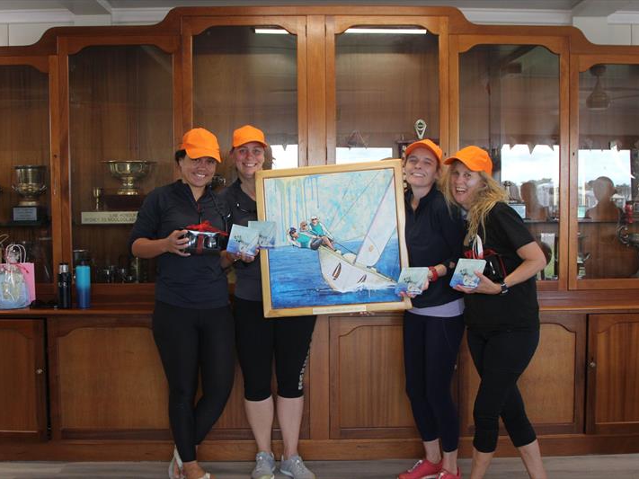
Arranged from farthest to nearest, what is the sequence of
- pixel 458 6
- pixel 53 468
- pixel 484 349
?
pixel 458 6, pixel 53 468, pixel 484 349

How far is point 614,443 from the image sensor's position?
3073 millimetres

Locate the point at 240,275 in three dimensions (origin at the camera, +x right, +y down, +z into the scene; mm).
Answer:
(-360, 164, 2663)

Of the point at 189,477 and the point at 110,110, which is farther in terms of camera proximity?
the point at 110,110

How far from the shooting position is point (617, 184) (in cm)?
346

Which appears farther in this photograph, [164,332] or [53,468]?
[53,468]

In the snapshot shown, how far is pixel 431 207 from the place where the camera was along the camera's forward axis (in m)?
2.59

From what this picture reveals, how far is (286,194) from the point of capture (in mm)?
2576

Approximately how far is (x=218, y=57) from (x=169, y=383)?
1757 millimetres

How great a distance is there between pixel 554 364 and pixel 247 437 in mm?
1642

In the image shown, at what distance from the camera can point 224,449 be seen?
119 inches

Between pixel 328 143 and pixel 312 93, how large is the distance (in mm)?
275

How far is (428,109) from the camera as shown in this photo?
3.24 meters

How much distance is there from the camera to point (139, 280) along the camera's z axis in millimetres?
3285

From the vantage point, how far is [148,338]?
9.86ft

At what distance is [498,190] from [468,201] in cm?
13

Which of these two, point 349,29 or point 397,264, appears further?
point 349,29

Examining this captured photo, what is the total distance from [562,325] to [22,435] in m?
2.84

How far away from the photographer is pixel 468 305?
2.38m

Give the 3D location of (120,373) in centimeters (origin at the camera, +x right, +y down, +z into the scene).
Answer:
(-102, 69, 301)

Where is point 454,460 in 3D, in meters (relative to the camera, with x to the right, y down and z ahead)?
(0.62, 1.01, 2.67)

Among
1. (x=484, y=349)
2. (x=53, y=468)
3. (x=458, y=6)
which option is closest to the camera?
(x=484, y=349)

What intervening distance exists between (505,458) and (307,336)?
1.29 m
